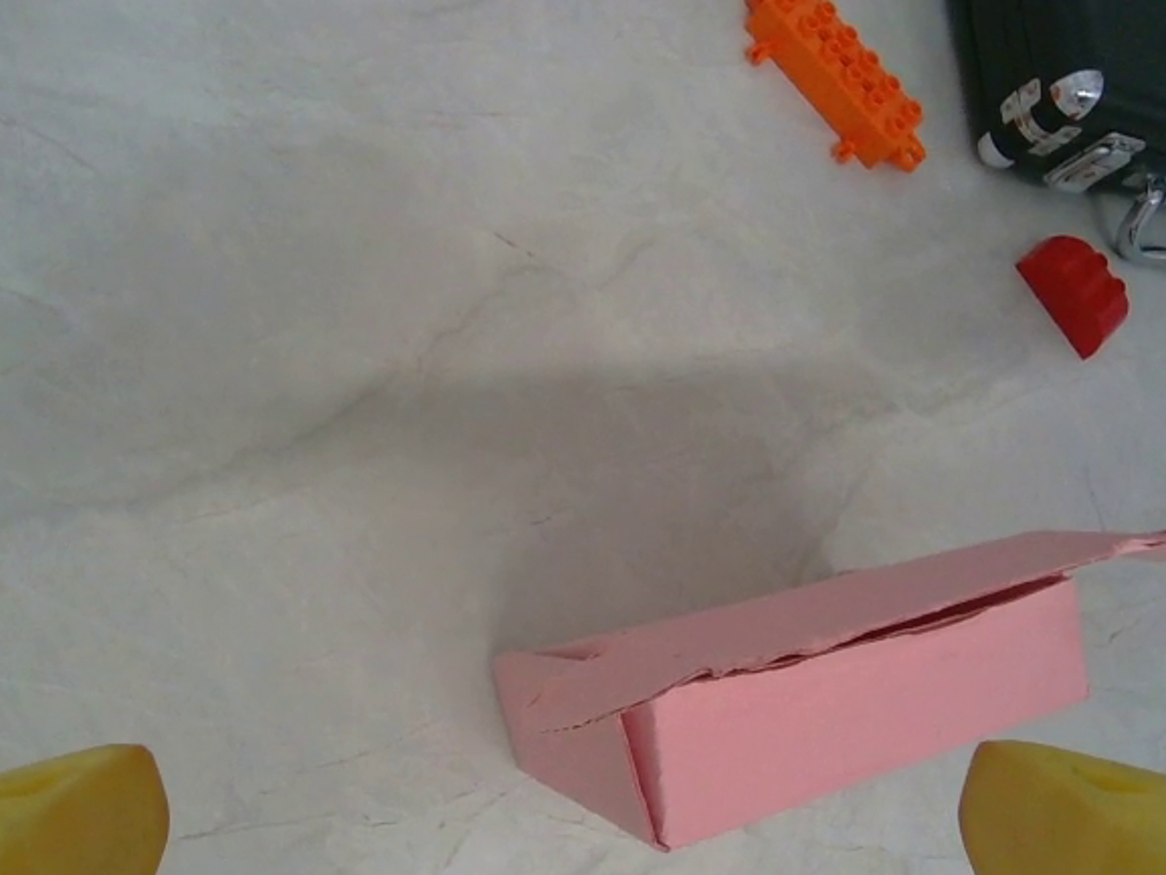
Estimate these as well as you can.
1. The paper box seen at (694, 726) length (inches)? Round it.
About 7 inches.
2. Determine the physical width of the paper box seen at (694, 726). Use inches. Round it.
About 2 inches.
3. checking depth order, the orange toy brick seen at (863, 102) or the paper box seen at (694, 726) nearer the camera?
The paper box.
